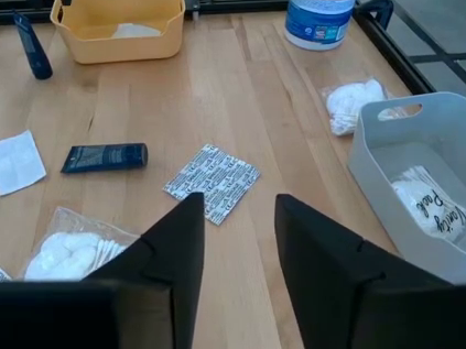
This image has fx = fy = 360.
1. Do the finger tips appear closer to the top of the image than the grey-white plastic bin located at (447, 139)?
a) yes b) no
b
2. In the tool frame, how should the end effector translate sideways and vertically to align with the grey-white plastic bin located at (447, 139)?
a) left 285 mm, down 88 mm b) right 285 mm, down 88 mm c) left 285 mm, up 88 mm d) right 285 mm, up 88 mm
b
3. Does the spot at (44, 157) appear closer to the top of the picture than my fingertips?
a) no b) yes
b
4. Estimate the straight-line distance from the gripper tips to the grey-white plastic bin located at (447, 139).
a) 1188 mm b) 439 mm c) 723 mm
b
